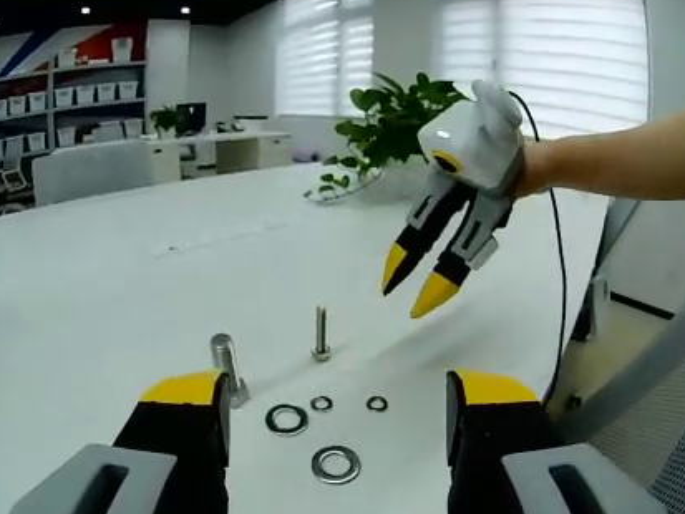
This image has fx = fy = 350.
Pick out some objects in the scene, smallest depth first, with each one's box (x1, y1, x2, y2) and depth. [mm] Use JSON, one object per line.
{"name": "green potted plant", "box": [305, 73, 464, 201], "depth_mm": 926}
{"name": "black computer monitor", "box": [176, 103, 207, 136], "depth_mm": 3527}
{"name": "white storage bin", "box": [55, 88, 73, 108], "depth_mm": 3787}
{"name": "white storage bin", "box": [96, 83, 116, 101], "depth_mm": 4219}
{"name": "white storage bin", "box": [123, 118, 143, 139], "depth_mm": 4525}

